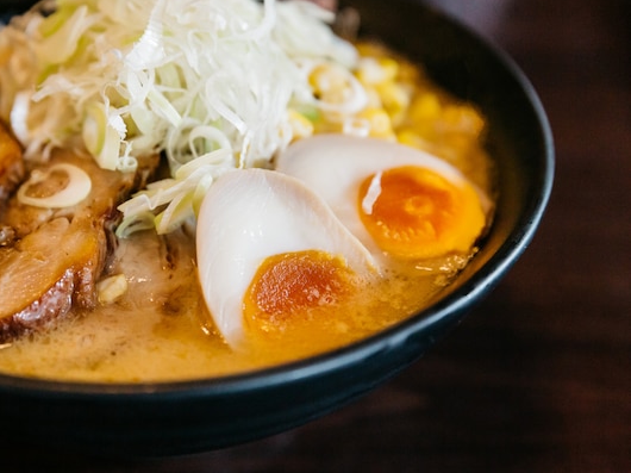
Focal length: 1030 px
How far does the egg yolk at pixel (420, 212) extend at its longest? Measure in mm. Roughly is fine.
About 32 millimetres
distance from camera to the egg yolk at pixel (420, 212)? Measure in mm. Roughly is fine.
About 256 millimetres
